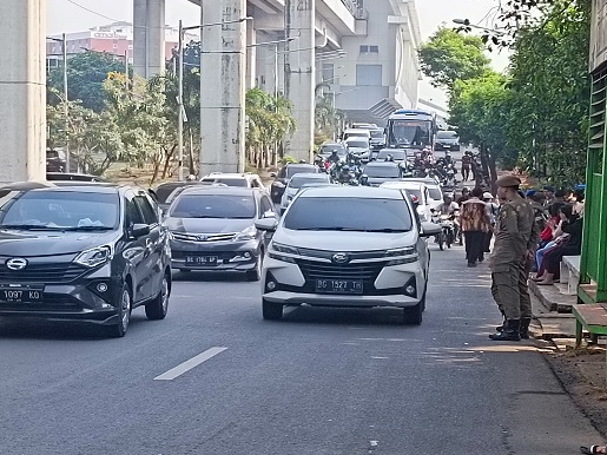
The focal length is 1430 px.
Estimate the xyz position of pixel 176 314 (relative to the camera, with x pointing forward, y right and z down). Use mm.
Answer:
(18164, -1618, 1101)

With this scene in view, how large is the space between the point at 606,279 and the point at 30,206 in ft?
20.8

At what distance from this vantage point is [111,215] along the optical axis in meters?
15.9

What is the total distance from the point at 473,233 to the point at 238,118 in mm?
27978

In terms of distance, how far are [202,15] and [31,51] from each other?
23.6 m

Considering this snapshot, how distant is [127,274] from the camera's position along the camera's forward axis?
15.3m

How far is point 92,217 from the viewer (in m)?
15.8

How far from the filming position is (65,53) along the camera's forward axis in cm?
7057

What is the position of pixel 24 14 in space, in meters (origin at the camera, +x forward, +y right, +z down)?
(31.88, -6.23, -4.74)

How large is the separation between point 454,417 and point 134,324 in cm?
684

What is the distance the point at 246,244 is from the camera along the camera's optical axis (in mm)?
24365

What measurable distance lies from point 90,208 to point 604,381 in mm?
6095

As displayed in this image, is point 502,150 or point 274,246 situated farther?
point 502,150

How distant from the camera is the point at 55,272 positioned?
1440cm

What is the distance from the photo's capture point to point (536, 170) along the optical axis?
39.1 metres

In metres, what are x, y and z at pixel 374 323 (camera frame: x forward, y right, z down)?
(17.74, 0.88, 1.19)

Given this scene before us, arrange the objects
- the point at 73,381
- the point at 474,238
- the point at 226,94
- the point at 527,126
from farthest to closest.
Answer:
1. the point at 226,94
2. the point at 527,126
3. the point at 474,238
4. the point at 73,381

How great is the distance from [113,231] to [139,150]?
45.0 m

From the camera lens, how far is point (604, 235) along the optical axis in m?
14.4

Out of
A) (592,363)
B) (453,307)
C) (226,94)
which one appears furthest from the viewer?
(226,94)

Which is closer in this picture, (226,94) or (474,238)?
(474,238)

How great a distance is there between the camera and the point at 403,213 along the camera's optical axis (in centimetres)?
1853

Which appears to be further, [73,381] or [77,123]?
[77,123]
